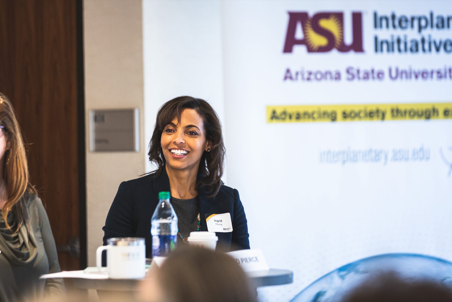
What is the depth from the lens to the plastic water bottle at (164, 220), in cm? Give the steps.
Edge pixels: (164, 191), (164, 256)
True span across the view ≈ 19.0 cm
Span in the image = 256 − 191 = 65 px
Focal length ≈ 1360 px
Depth = focal length × true span ÷ span in the image = 1360 × 19.0 ÷ 65 = 397.5 cm
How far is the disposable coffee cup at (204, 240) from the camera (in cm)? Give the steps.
Edge pixels: (187, 237), (216, 243)
True span across the view ≈ 8.0 cm
Span in the image = √((216 − 187)² + (243 − 237)²) = 30 px
Depth = focal length × true span ÷ span in the image = 1360 × 8.0 ÷ 30 = 362.7 cm
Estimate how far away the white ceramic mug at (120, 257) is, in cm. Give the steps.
Edge pixels: (96, 257), (145, 257)
True span across the view ≈ 12.9 cm
Span in the image = 145 − 96 = 49 px
Depth = focal length × true span ÷ span in the image = 1360 × 12.9 ÷ 49 = 358.0 cm
